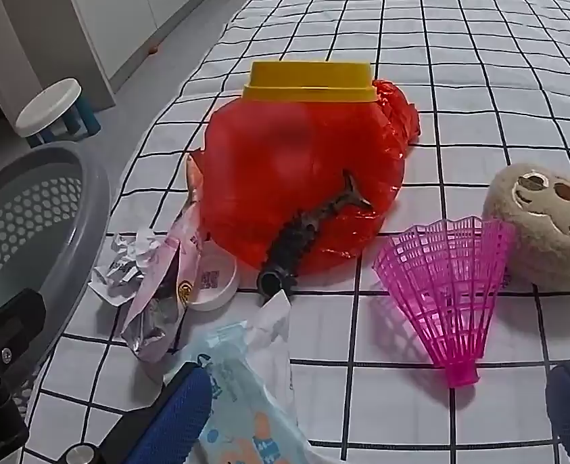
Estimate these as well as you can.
direct distance the surface at column 458, row 348–the surface at column 401, row 159 - 4.0 inches.
direct distance the surface at column 149, row 292–the surface at column 165, row 138 - 7.0 inches.
direct distance the surface at column 139, row 268–the surface at column 467, row 57 - 12.7 inches.
distance from camera to the surface at column 467, row 57 - 13.2 inches.
the surface at column 458, row 348 depth estimate - 6.4 inches.
